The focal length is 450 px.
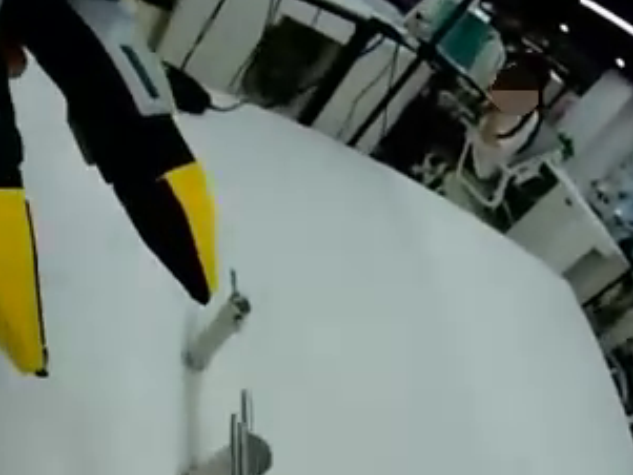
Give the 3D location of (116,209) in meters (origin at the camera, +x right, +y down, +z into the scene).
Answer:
(-0.144, -0.025, 0.305)

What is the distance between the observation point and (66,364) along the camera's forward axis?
8.04 inches

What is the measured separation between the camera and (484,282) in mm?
620

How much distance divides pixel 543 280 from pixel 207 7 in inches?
69.68

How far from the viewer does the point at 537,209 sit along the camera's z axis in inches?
135.24

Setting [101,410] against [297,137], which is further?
[297,137]

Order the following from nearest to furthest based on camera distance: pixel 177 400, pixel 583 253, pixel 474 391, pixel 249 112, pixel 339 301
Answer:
pixel 177 400, pixel 339 301, pixel 474 391, pixel 249 112, pixel 583 253

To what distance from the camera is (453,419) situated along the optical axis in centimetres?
36.9

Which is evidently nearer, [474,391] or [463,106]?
[474,391]

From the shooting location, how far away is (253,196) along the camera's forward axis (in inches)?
16.30

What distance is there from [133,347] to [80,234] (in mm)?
93

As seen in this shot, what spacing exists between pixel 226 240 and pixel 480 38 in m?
1.796

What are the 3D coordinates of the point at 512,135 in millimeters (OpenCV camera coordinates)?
(982, -540, 2044)

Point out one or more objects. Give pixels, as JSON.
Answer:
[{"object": "cotter pin", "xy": [242, 450]}]

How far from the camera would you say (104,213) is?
0.295 meters

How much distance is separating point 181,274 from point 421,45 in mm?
1934

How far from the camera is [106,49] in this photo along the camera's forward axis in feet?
0.449

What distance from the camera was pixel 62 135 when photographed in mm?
329
